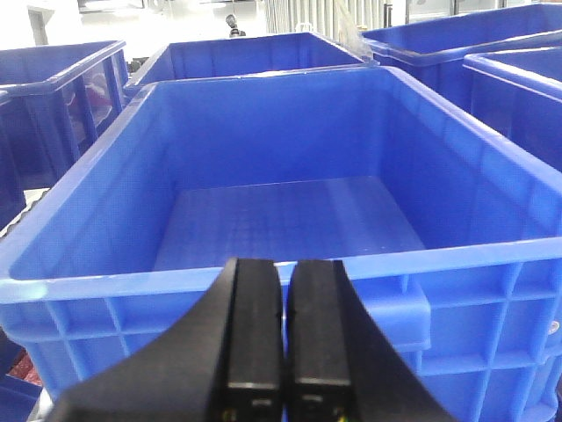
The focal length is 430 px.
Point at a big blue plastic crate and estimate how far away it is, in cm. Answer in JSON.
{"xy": [303, 50], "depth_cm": 94.3}
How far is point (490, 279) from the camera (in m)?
0.211
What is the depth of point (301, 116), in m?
0.593
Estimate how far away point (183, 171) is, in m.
0.619
